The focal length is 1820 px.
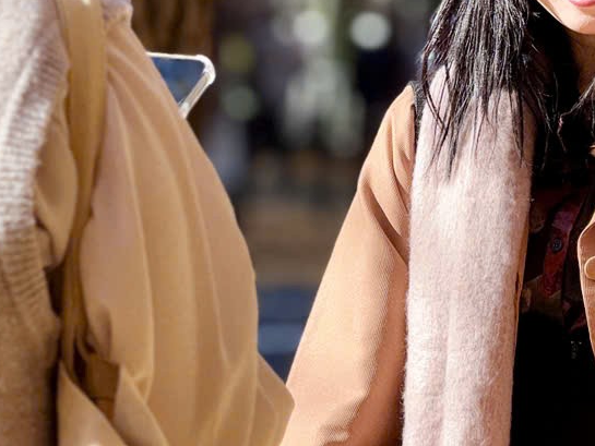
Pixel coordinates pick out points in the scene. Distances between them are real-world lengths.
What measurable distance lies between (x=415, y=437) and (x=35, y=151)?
971mm

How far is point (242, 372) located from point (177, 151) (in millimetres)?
234

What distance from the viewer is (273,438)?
192 cm

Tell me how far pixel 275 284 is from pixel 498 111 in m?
11.2

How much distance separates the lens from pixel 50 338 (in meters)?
1.76

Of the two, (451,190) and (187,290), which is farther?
(451,190)

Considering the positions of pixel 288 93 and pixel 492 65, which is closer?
pixel 492 65

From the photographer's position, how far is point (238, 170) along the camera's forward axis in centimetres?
1694

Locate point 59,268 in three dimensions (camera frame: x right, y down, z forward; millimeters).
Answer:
(-230, 44, 1770)

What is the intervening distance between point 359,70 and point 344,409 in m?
15.5

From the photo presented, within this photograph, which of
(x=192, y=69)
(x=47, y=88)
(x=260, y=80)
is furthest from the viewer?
(x=260, y=80)

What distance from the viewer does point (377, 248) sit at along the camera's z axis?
101 inches

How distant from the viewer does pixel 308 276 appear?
14.1 metres

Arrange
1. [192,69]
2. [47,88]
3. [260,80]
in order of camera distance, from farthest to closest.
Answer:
1. [260,80]
2. [192,69]
3. [47,88]

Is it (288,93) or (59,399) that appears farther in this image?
(288,93)

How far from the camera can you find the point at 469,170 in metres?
2.51

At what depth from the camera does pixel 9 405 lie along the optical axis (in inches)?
68.9

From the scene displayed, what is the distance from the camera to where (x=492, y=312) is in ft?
8.00

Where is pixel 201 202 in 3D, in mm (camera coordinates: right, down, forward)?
(-97, -21, 1852)

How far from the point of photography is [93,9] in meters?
1.75

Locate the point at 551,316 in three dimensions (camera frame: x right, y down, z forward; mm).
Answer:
(354, 131, 2533)

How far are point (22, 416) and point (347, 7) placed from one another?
71.9 ft

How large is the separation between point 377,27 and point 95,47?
756 inches
